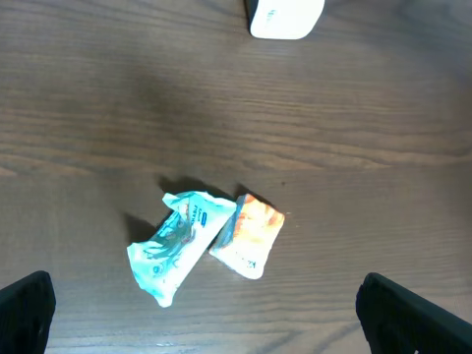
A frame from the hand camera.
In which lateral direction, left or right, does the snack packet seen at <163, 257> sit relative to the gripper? Pretty sure it's left.
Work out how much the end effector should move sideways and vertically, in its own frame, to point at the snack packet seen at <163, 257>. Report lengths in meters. It's 0.038 m left and 0.125 m down in the gripper's frame.
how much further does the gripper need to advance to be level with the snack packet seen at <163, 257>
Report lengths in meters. About 0.163 m along the axis.
